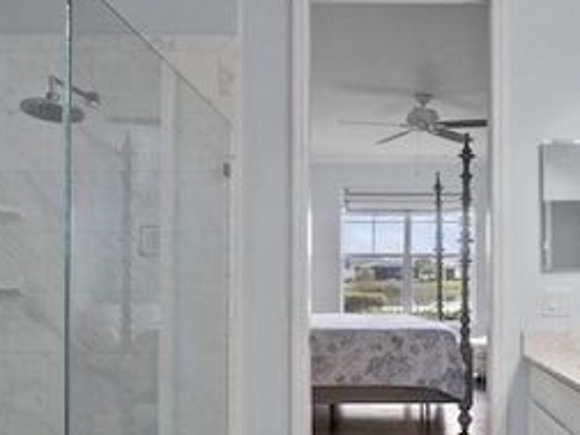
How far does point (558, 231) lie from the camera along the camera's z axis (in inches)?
97.4

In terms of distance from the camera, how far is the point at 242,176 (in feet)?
8.65

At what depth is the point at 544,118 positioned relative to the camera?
8.25 ft

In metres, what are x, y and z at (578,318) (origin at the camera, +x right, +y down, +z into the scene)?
(1.17, 0.41, 2.44)

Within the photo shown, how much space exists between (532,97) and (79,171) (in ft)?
5.95

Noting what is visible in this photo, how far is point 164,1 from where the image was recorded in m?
2.75

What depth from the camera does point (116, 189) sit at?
1.64 m

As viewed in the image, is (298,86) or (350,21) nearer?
(298,86)

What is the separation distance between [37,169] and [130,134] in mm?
233

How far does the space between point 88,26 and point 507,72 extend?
1.67 metres

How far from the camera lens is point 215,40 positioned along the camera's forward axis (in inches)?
106

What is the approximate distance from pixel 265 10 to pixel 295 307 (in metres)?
1.18

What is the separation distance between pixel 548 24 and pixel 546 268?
3.21 feet

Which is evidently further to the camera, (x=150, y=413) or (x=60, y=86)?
(x=150, y=413)

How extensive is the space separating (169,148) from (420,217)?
5.91 m

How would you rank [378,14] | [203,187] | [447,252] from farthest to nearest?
1. [447,252]
2. [378,14]
3. [203,187]

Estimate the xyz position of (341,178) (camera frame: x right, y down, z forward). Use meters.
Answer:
(0.66, -0.44, 7.67)

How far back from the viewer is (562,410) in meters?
1.91

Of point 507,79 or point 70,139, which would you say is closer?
point 70,139

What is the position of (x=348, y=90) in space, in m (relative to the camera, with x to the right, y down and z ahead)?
(0.50, -0.99, 5.22)

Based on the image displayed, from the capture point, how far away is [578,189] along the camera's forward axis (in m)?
2.46

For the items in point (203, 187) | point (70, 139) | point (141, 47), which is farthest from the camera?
point (203, 187)

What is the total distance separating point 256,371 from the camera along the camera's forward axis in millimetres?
2570
